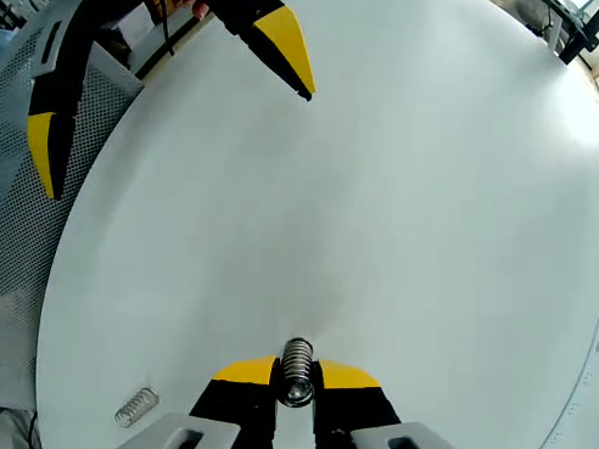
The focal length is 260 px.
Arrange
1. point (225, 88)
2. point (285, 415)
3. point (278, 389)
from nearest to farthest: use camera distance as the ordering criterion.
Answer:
1. point (278, 389)
2. point (285, 415)
3. point (225, 88)

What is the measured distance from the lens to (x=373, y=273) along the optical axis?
6.04 inches

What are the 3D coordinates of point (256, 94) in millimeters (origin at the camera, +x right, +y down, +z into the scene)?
(-32, -100, 178)

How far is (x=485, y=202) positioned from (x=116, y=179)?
28.9cm

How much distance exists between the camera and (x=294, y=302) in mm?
151

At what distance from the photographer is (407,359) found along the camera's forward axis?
0.14 meters

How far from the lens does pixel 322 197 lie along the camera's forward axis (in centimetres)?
16.2

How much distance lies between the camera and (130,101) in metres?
0.19

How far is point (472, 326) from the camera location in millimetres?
145

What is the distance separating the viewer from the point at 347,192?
163mm

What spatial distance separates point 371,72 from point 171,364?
27.0 centimetres

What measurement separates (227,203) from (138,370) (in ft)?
0.47

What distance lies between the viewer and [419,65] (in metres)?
0.19

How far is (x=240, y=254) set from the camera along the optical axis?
0.16 meters

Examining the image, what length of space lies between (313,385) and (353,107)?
0.18m

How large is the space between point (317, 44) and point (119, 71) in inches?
7.25

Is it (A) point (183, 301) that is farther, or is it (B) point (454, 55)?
(B) point (454, 55)

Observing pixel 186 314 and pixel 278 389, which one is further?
pixel 186 314

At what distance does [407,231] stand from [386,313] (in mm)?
54

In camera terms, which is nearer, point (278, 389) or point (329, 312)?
point (278, 389)

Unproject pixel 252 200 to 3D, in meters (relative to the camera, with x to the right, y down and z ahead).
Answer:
(-0.030, -0.016, 0.162)

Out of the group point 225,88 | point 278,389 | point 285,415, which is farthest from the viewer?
point 225,88

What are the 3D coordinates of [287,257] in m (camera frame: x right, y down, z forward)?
(-0.007, 0.020, 0.156)
